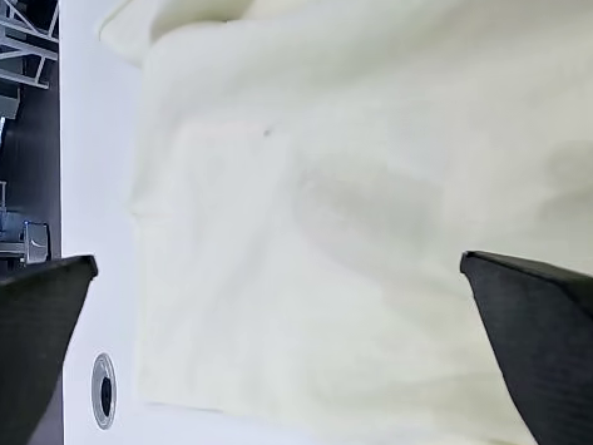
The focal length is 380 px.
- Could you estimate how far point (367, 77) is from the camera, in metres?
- 0.146 m
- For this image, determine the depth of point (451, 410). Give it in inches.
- 4.3 in
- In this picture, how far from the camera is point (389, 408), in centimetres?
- 12.7 cm
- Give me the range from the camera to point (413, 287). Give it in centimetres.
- 12.6 cm
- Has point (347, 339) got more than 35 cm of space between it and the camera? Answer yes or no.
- no
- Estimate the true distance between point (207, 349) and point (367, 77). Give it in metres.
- 0.169 m
